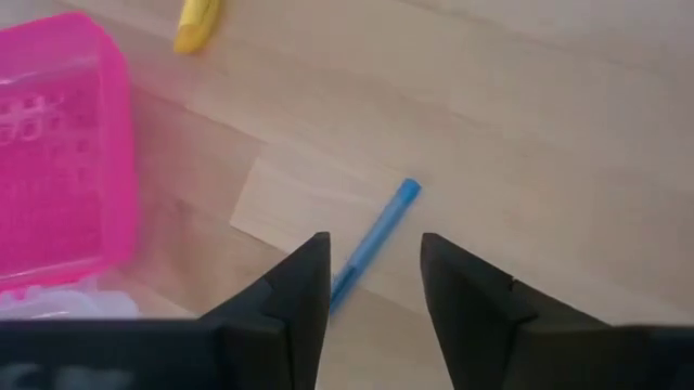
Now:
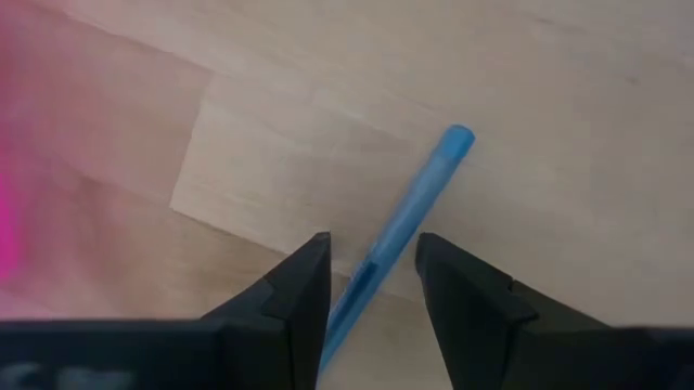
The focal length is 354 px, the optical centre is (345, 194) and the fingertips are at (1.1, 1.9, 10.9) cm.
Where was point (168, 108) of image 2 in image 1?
[239, 165]
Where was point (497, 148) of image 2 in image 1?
[436, 195]
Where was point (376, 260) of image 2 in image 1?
[355, 265]
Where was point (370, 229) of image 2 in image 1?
[353, 243]
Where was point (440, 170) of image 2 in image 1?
[399, 205]
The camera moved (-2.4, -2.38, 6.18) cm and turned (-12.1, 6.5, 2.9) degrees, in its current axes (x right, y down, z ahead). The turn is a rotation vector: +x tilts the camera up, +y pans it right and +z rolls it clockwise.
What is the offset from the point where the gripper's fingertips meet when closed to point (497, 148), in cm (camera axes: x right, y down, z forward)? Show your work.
Match in image 1: (436, 195)
Lens distortion: small
Without the rotation = (436, 195) rotated by (12.1, -6.5, -2.9) degrees = (394, 116)
Parallax in x = 394 − 497 = -103 px
Pixels from centre = 394 − 345 = 49 px
Depth = (focal length × move right − pixels from centre × move ahead) / parallax = (354 × (-2.4) − 49 × 6.18) / (-103) = (-849.6 − 302.82) / (-103) = -1152.42 / (-103) = 11.2 cm
Right of the camera = (x − centre x) × depth / focal length = (497 − 345) × 11.2 / 354 = 4.8 cm
Down from the camera = (y − centre y) × depth / focal length = (148 − 194) × 11.2 / 354 = -1.5 cm
From the fingertips = (right, down, depth) − fingertips = (4.8, -1.5, 11.2) − (1.1, 1.9, 10.9) = (3.7, -3.4, 0.3) cm
Is that point where the fingertips would close? no
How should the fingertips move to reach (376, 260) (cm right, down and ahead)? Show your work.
Match in image 1: (355, 265)
Lens distortion: small
Without the rotation = (355, 265) rotated by (12.1, -6.5, -2.9) degrees = (316, 190)
Parallax in y = 190 − 260 = -70 px
Pixels from centre = 190 − 194 = -4 px
Depth = (focal length × move down − pixels from centre × move ahead) / parallax = (354 × (-2.38) − (-4) × 6.18) / (-70) = (-842.52 − (-24.72)) / (-70) = -817.8 / (-70) = 11.7 cm
Right of the camera = (x − centre x) × depth / focal length = (376 − 345) × 11.7 / 354 = 1.0 cm
Down from the camera = (y − centre y) × depth / focal length = (260 − 194) × 11.7 / 354 = 2.2 cm
From the fingertips = (right, down, depth) − fingertips = (1.0, 2.2, 11.7) − (1.1, 1.9, 10.9) = (-0.1, 0.3, 0.8) cm
Is that point where the fingertips would close? maybe
